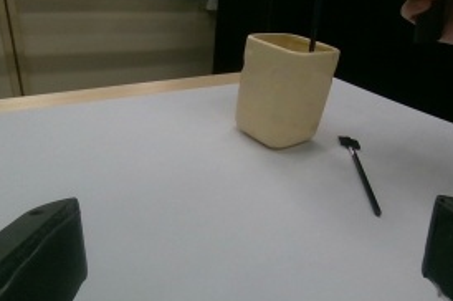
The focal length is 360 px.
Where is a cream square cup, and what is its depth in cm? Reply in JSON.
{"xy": [286, 88], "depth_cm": 37.1}
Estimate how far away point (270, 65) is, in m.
0.370
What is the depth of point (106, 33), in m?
1.501
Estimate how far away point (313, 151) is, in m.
0.424
